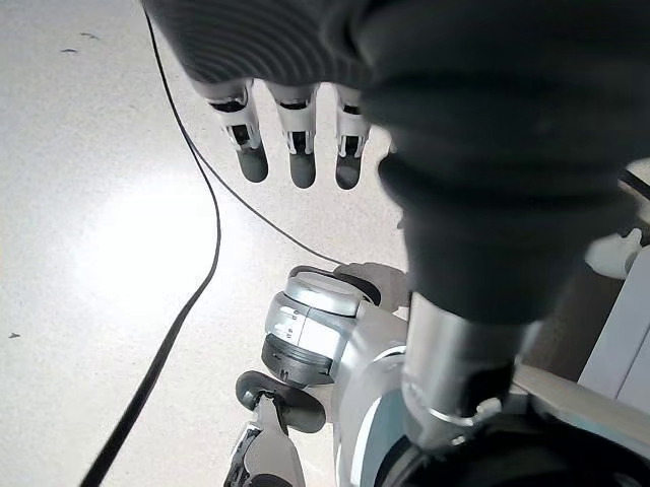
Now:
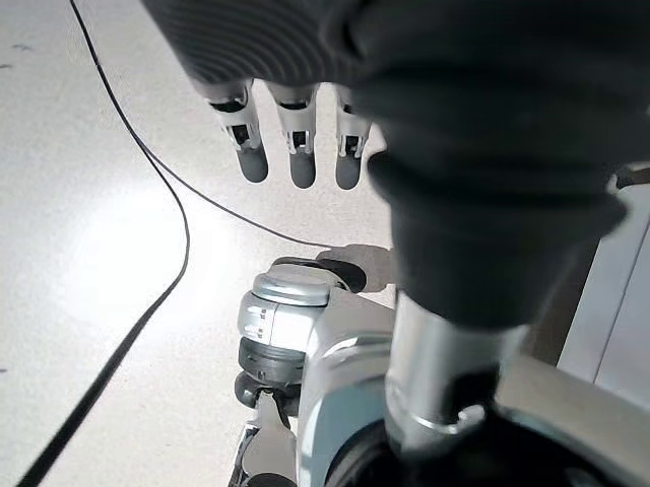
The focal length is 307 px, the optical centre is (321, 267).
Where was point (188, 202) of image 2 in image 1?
[223, 201]
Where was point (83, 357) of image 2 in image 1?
[96, 334]
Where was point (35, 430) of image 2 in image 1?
[35, 400]
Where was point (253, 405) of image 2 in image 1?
[252, 407]
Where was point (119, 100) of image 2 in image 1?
[173, 97]
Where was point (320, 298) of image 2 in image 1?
[349, 308]
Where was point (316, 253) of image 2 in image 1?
[334, 266]
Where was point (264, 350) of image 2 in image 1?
[290, 350]
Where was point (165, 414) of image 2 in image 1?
[164, 403]
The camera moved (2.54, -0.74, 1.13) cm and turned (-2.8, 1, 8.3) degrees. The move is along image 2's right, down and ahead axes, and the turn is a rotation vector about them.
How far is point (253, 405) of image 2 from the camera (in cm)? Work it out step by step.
Same point in image 1: (252, 407)
Lens distortion: small
Corrected for the turn = (252, 407) rotated by (2.8, -1, -8.3) degrees = (267, 398)
Shift in x = 267 − 253 = 14 px
Pixels from centre = 267 − 321 = -54 px
Depth = (focal length × move right − pixels from centre × move ahead) / shift = (307 × 2.54 − (-54) × 1.13) / 14 = (779.78 − (-61.02)) / 14 = 840.8 / 14 = 60.1 cm
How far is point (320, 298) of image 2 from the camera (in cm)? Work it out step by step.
Same point in image 1: (349, 308)
Lens distortion: small
Corrected for the turn = (349, 308) rotated by (2.8, -1, -8.3) degrees = (348, 289)
Shift in x = 348 − 320 = 28 px
Pixels from centre = 348 − 321 = 27 px
Depth = (focal length × move right − pixels from centre × move ahead) / shift = (307 × 2.54 − 27 × 1.13) / 28 = (779.78 − 30.51) / 28 = 749.27 / 28 = 26.8 cm
